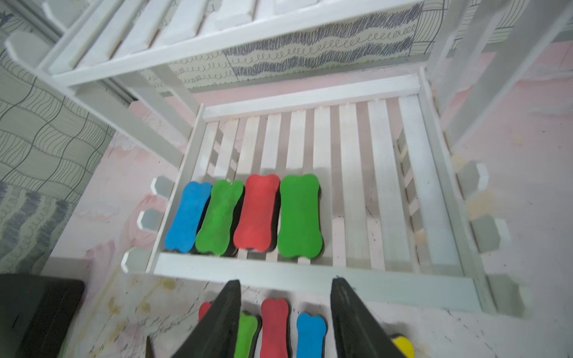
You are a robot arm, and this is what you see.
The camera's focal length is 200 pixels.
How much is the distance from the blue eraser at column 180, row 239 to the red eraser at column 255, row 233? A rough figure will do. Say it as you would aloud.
Eighty-three millimetres
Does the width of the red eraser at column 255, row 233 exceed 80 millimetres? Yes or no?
No
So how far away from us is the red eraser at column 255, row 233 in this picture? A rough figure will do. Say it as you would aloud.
One hundred eighty-two millimetres
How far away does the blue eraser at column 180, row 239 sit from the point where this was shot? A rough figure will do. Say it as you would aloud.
Two hundred three millimetres
